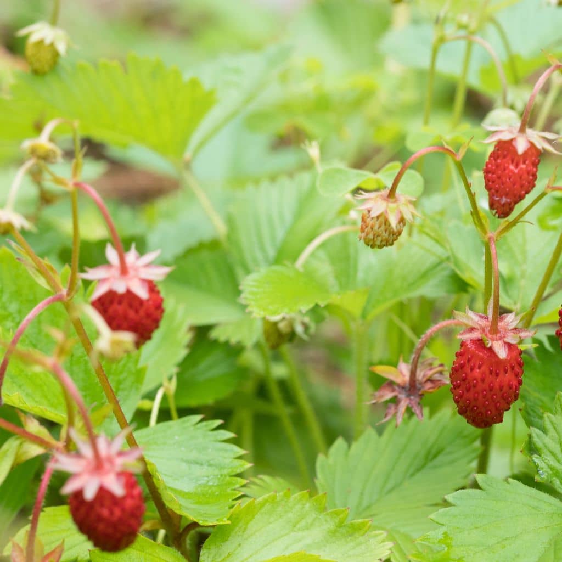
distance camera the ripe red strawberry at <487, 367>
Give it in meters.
0.16 m
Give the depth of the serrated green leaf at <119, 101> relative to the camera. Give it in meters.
0.23 m
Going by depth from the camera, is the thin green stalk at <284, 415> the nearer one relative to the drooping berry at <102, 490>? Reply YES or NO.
NO
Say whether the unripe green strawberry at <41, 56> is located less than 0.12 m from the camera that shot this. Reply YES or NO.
NO
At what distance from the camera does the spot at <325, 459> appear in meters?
0.19 m
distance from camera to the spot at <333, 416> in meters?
0.26 m
